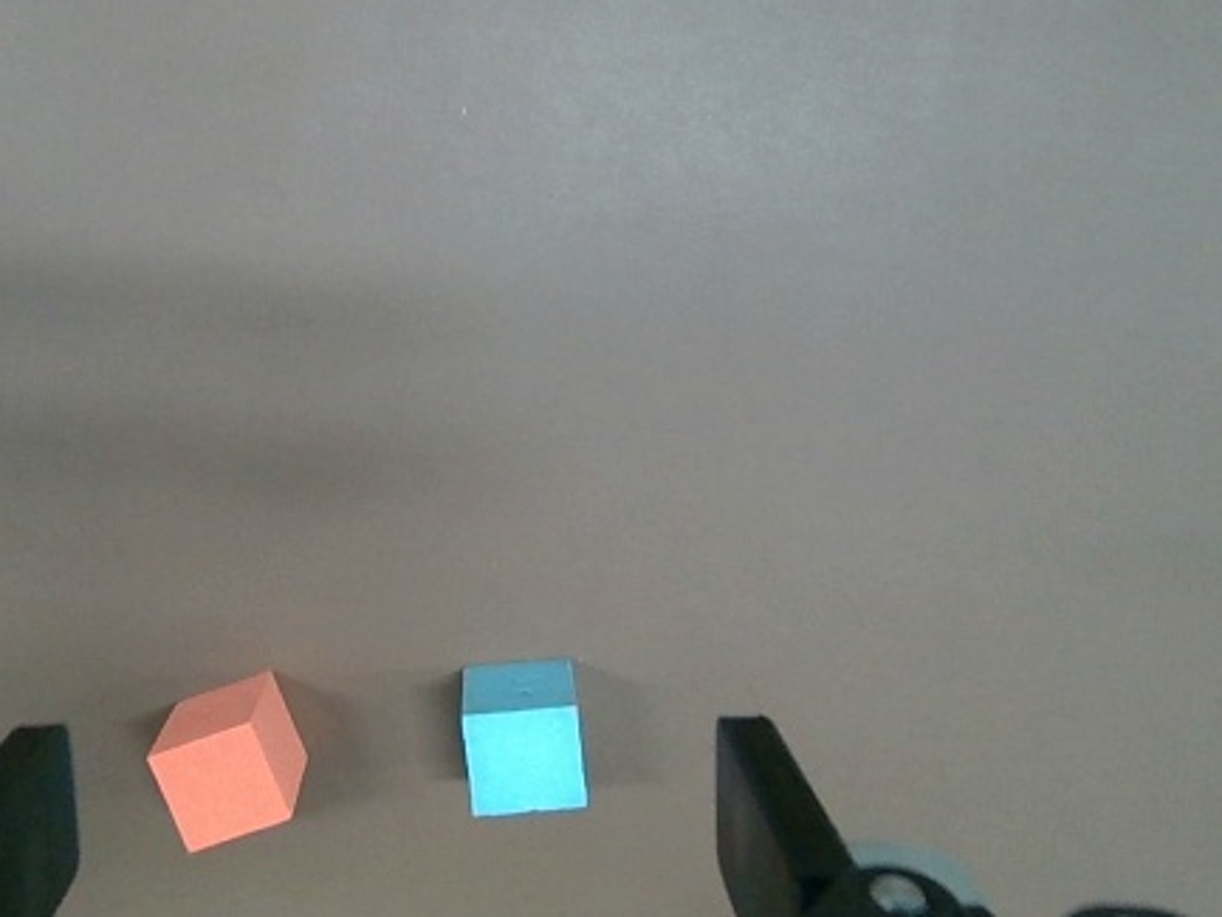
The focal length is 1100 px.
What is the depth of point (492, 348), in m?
0.60
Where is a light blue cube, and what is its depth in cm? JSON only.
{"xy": [523, 712], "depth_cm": 57.1}
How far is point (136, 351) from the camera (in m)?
0.60
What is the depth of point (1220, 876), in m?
0.64
